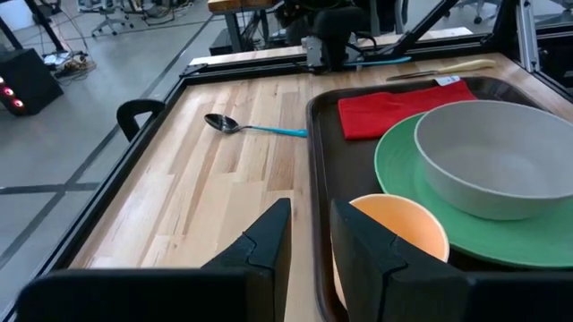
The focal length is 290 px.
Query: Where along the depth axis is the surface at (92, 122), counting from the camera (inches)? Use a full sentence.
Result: Looking through the camera, the surface at (92, 122) is about 104.8 inches away.
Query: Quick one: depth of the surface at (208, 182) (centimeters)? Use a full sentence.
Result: The distance between the lens and the surface at (208, 182) is 44.3 centimeters.
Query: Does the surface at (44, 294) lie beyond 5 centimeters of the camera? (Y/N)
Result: N
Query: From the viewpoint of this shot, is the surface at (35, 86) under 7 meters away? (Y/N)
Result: Y
